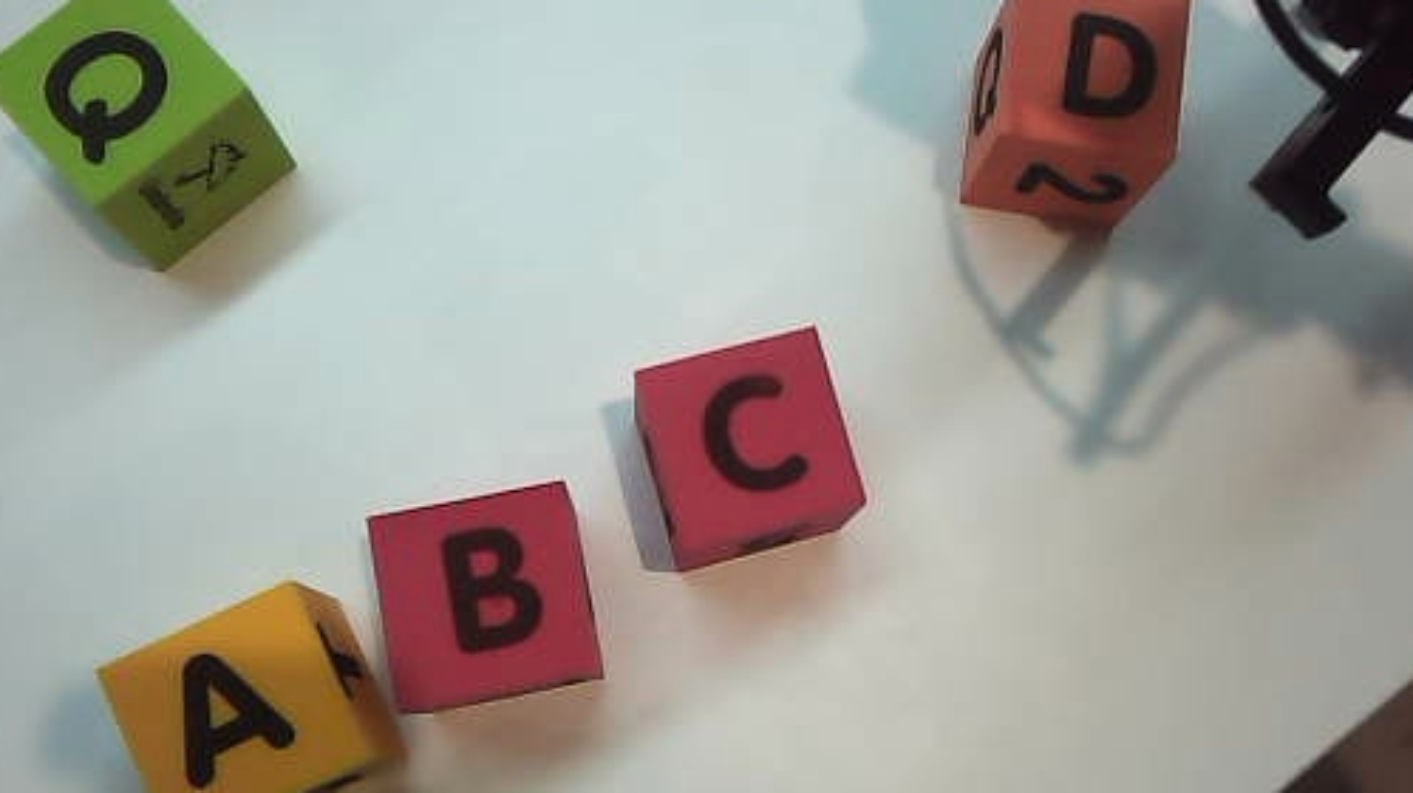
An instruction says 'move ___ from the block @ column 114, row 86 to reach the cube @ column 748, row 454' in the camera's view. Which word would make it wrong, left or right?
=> left
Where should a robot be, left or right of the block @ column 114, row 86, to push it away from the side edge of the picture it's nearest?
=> left
